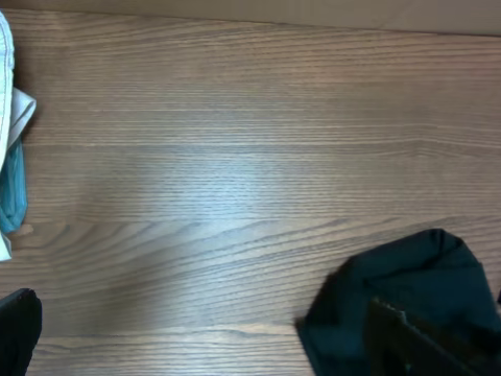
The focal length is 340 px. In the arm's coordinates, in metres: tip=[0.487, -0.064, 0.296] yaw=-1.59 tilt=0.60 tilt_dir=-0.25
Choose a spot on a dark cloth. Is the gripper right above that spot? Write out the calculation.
Dark cloth: pixel (420, 272)
Spot straight below the gripper: (162, 250)
Offset right in the image ~ 0.319 m
Offset up in the image ~ -0.025 m
Image right, in the arm's axes = (cos(yaw), sin(yaw)) = (cos(-1.59), sin(-1.59)) = (-0.019, -1.000)
Image up, in the arm's axes = (-sin(yaw), cos(yaw)) = (1.000, -0.019)
Move = offset right * image right + offset up * image up = 0.319 * (-0.019, -1.000) + (-0.025) * (1.000, -0.019) = (-0.031, -0.319) m
New position = tip + move = (0.487, -0.064) + (-0.031, -0.319) = (0.456, -0.383) m
Distance to move = sqrt((-0.031)**2 + (-0.319)**2) = 0.321 m
Lined up (within 0.02 m)? 0.321 >= 0.02, so no
